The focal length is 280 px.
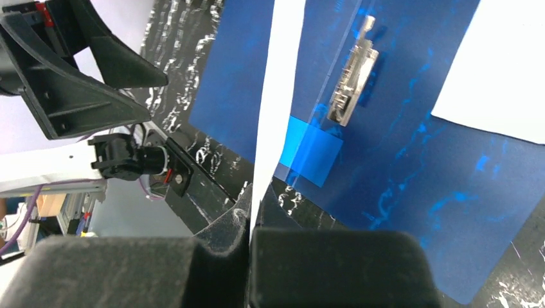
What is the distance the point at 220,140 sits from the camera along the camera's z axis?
516 millimetres

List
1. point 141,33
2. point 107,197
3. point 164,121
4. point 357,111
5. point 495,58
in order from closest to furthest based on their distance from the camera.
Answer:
point 495,58 < point 357,111 < point 164,121 < point 141,33 < point 107,197

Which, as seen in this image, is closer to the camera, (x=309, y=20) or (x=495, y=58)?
(x=495, y=58)

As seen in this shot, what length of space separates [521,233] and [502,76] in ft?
0.486

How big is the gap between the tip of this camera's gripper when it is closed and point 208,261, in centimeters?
10.7

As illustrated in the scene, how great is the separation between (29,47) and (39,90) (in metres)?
0.035

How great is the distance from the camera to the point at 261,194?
120 mm

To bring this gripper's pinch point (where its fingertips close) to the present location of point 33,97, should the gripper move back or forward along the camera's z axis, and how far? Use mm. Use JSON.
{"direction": "forward", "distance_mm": 70}

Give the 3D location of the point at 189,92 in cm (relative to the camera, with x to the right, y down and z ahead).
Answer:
(-17.4, -13.5, 58.2)

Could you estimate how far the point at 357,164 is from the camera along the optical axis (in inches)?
13.87

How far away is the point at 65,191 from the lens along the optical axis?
780 mm

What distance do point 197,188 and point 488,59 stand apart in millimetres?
490

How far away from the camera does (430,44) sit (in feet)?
0.998

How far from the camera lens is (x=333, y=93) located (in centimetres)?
37.5

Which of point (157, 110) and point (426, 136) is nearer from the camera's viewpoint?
point (426, 136)

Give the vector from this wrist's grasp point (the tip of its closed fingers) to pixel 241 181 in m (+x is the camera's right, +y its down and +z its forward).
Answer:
(-0.047, 0.024, 0.331)

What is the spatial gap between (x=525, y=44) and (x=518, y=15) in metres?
0.028

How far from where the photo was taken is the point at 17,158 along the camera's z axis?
0.455 metres

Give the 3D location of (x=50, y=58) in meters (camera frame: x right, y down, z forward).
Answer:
(-0.173, -0.077, 0.215)

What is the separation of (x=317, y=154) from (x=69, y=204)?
0.999m

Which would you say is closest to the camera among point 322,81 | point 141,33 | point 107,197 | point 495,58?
point 495,58

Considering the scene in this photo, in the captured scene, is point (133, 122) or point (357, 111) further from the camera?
point (357, 111)

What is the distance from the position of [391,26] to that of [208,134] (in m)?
0.356

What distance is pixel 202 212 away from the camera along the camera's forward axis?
0.546 meters

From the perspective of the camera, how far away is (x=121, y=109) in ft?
0.840

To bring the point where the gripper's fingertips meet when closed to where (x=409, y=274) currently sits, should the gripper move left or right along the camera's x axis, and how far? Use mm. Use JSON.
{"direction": "right", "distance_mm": 23}

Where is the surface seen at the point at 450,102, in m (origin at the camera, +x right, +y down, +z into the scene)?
(0.184, -0.056, 0.288)
